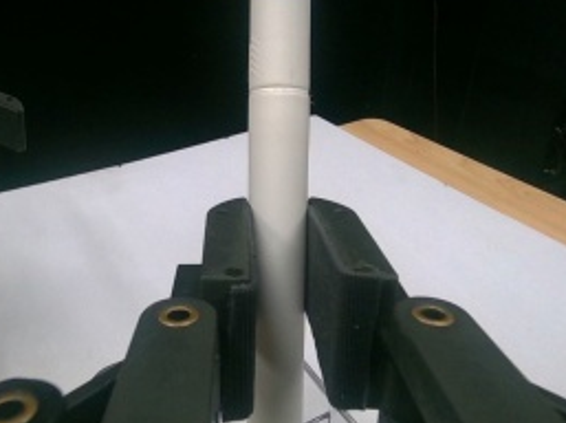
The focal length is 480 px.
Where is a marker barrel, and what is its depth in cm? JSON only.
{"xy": [278, 166], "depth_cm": 9.4}
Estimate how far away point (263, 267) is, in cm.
9.8
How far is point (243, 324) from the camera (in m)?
0.074
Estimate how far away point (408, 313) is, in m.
0.070
